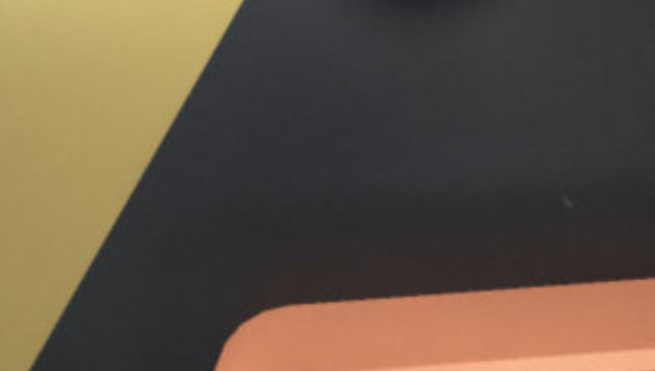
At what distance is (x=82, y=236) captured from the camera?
18.7 centimetres

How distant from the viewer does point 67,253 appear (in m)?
0.19

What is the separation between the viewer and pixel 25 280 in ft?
0.62

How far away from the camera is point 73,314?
0.623 feet

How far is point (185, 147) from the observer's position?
18.1 cm

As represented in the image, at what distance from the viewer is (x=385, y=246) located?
0.18m
